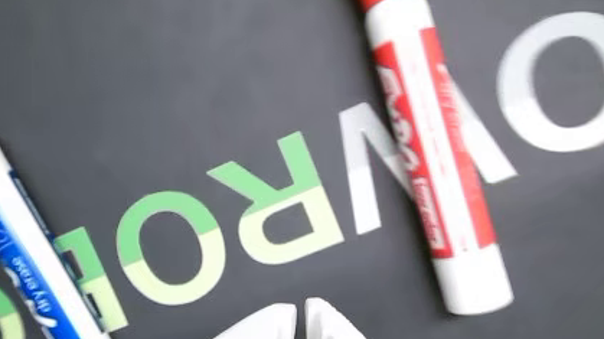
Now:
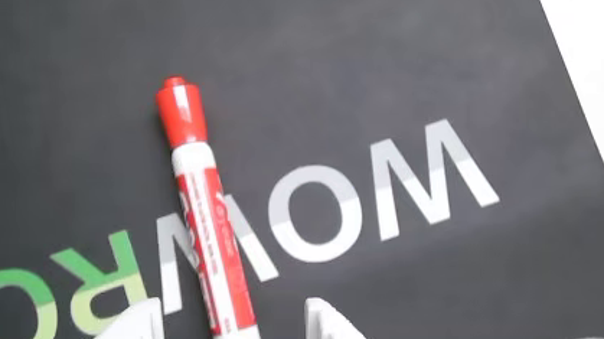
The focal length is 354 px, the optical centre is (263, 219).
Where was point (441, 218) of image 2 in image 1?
out of view
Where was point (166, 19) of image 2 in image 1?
out of view
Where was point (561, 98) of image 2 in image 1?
out of view
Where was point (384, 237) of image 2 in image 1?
out of view
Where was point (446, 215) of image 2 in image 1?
out of view
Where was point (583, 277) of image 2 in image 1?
out of view
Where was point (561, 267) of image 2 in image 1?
out of view
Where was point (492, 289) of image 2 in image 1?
out of view
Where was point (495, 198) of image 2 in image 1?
out of view
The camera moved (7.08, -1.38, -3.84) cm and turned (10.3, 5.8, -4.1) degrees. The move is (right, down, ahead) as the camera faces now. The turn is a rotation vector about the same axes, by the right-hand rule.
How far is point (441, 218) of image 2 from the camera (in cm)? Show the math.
In image 1: out of view, so can't triangulate
Depth by eye ~ 17.6 cm
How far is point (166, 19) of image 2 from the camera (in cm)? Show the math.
In image 1: out of view, so can't triangulate
Depth by eye ~ 19.3 cm
